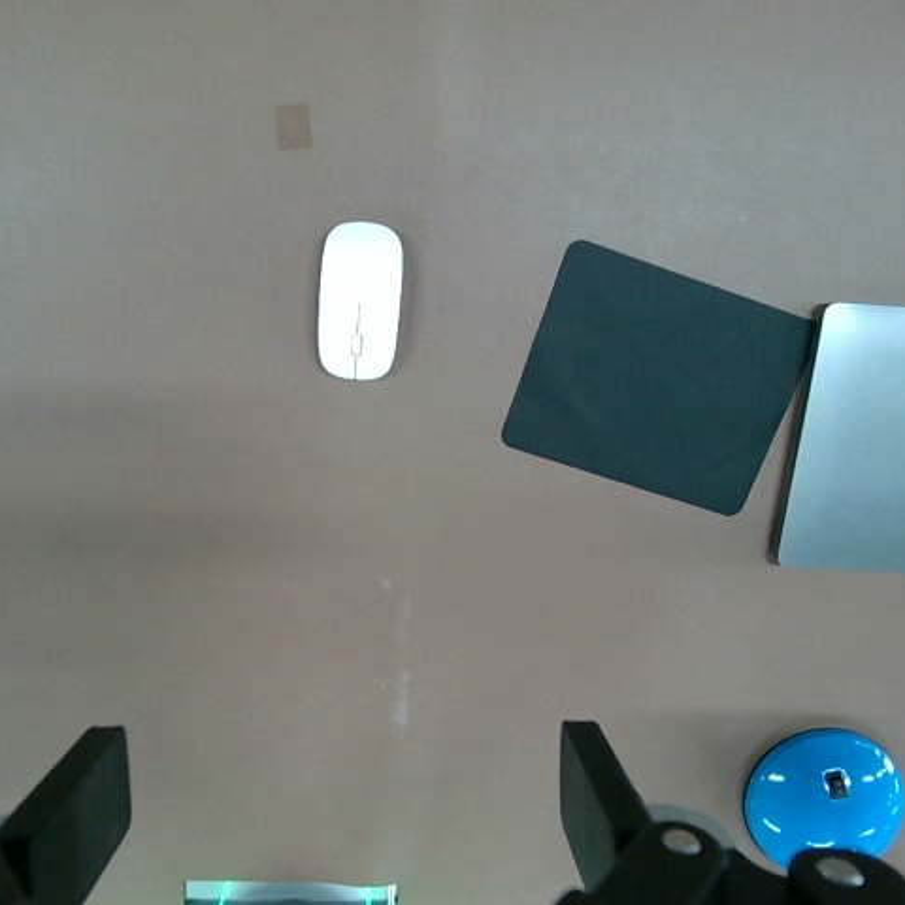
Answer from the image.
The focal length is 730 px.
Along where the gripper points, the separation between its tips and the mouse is 372 millimeters.
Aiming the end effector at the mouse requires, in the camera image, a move up.
